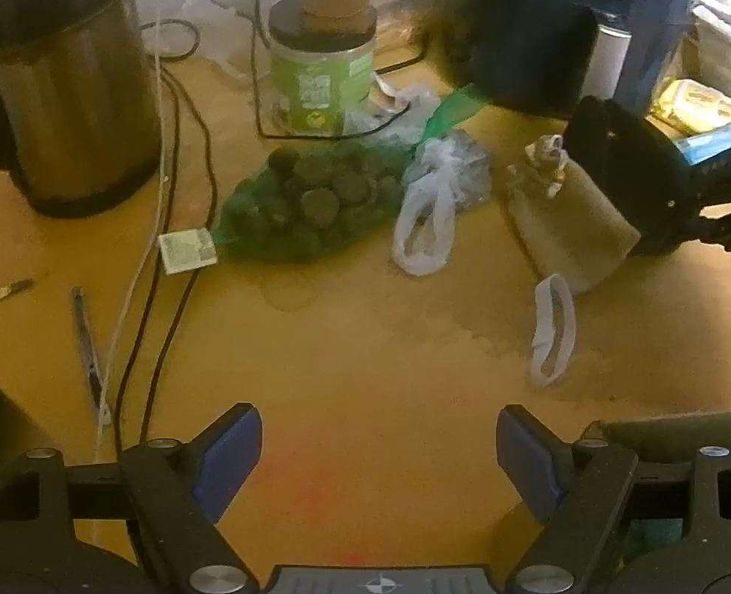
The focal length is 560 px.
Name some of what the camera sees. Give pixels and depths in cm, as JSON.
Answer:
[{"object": "tan cloth pouch", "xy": [571, 224], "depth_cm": 41.4}, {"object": "steel electric kettle", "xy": [50, 68], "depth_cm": 32.3}, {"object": "round wooden table", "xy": [384, 357], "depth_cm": 38.3}]

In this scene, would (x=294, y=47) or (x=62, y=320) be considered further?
(x=294, y=47)

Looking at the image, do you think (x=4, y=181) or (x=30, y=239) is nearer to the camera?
(x=30, y=239)

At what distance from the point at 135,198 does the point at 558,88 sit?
0.418 metres

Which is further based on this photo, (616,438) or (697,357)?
(697,357)

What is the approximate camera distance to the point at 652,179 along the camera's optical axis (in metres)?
0.383

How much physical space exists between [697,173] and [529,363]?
0.183 metres

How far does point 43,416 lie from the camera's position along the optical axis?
1.102 feet

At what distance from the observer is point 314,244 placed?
1.350 feet

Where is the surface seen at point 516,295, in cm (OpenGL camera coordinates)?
(11.7, 0.1, -42.1)

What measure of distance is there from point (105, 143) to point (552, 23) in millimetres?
408

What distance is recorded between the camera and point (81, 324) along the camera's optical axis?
376mm

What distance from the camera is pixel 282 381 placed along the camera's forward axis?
367 millimetres

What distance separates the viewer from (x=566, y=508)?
0.242 ft

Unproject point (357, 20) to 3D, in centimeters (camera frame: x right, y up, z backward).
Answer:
(-0.8, 22.3, -40.7)

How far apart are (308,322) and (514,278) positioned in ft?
0.543

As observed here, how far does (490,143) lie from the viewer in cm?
51.7

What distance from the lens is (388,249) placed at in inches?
17.09
